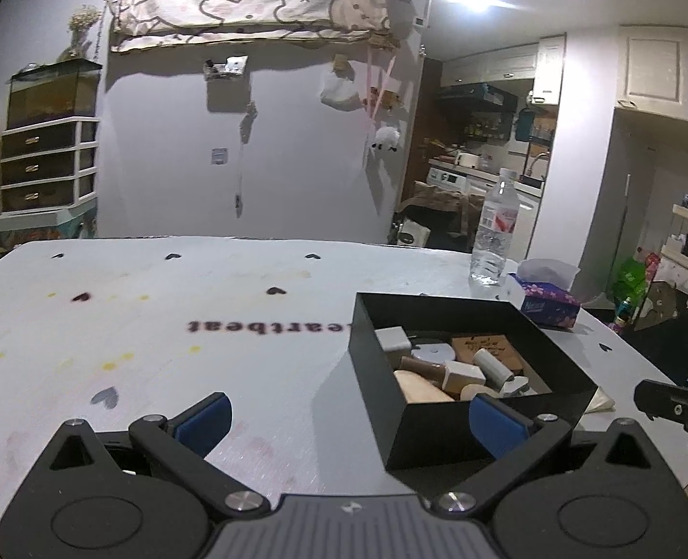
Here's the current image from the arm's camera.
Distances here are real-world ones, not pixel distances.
The Euclidean distance from the spot at x=431, y=314 to the spot at x=167, y=523 measures thirty-seven centimetres.
The picture puts the spot at x=401, y=204 at a depth of one hundred thirty centimetres.
Checking the spot at x=444, y=176 against the spot at x=292, y=65, the one with less depth is the spot at x=292, y=65.
The spot at x=292, y=65 lies at a distance from the spot at x=594, y=95 of about one hundred fifty-three centimetres.
Between the spot at x=394, y=150 and the spot at x=431, y=314, the more distant from the lens is the spot at x=394, y=150.
